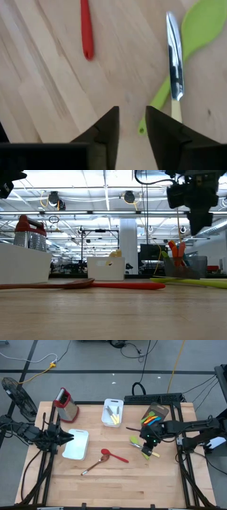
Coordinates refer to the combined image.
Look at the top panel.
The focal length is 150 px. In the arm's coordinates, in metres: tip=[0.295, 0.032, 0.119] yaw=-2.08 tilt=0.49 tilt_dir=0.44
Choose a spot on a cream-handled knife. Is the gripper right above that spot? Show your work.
Cream-handled knife: pixel (174, 71)
Spot straight below the gripper: (156, 94)
Gap right in the image ≈ 0.023 m
Gap up in the image ≈ 0.031 m
Image right, in the arm's axes = (cos(yaw), sin(yaw)) = (cos(-2.08), sin(-2.08)) = (-0.487, -0.873)
Image up, in the arm's axes = (-sin(yaw), cos(yaw)) = (0.873, -0.487)
Move = gap right × image right + gap up × image up = 0.023 × (-0.487, -0.873) + 0.031 × (0.873, -0.487) = (0.016, -0.035) m
Goal = tip + move = (0.295, 0.032) + (0.016, -0.035) = (0.311, -0.003) m
Length of the move = √(0.016² + (-0.035)²) = 0.038 m
Lined up (within 0.02 m)? 0.038 ≥ 0.02, so no
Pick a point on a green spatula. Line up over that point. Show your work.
Green spatula: pixel (197, 32)
Spot straight below the gripper: (156, 94)
Gap right in the image ≈ 0.047 m
Gap up in the image ≈ 0.076 m
Image right, in the arm's axes = (cos(yaw), sin(yaw)) = (cos(-2.08), sin(-2.08)) = (-0.487, -0.873)
Image up, in the arm's axes = (-sin(yaw), cos(yaw)) = (0.873, -0.487)
Move = gap right × image right + gap up × image up = 0.047 × (-0.487, -0.873) + 0.076 × (0.873, -0.487) = (0.043, -0.078) m
Goal = tip + move = (0.295, 0.032) + (0.043, -0.078) = (0.338, -0.046) m
Length of the move = √(0.043² + (-0.078)²) = 0.089 m
Lined up to begin with (within 0.02 m)? 0.089 ≥ 0.02, so no
